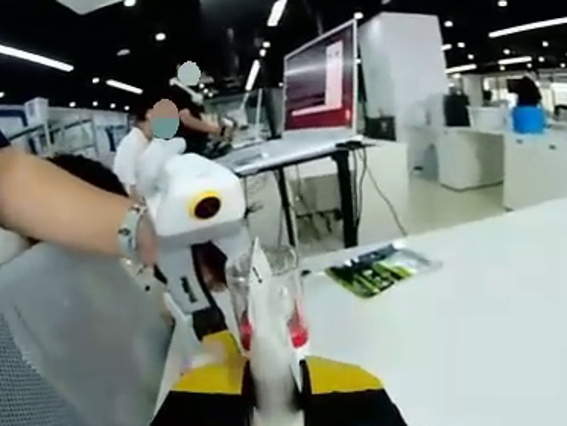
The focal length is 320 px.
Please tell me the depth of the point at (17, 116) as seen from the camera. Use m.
Approx. 3.384 metres
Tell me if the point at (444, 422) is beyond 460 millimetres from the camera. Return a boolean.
False
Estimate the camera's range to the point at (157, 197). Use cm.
Approx. 23.8 centimetres
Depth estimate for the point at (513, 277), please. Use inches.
Approx. 14.5 inches
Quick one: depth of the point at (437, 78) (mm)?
Approx. 3699 millimetres
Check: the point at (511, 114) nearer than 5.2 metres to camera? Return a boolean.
True
